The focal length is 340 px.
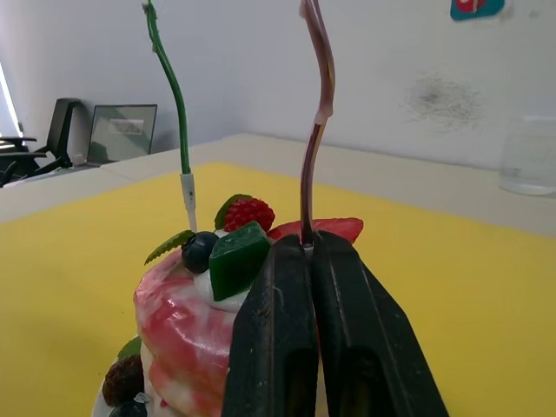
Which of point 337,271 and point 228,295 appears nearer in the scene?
point 337,271

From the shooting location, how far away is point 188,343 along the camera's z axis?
4.13 inches

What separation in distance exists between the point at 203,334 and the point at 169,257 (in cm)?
4.4

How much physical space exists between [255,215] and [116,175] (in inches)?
22.15

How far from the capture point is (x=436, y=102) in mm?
662

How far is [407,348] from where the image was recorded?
61 millimetres

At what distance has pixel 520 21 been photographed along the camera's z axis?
547mm

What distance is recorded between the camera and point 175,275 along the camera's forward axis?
128mm

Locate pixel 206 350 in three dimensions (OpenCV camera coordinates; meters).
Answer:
(-0.023, 0.044, 0.102)

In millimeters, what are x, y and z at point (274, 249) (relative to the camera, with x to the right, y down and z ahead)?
(-2, 11, 87)

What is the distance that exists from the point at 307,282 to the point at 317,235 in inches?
1.07

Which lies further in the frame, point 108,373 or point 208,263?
point 108,373

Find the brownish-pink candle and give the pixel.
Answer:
(327, 85)

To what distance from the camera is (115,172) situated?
63.6 cm

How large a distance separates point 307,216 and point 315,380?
0.053 meters

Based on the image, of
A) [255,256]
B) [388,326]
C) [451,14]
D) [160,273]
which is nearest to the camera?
[388,326]

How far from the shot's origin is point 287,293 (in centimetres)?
6.7

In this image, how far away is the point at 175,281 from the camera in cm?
12.5
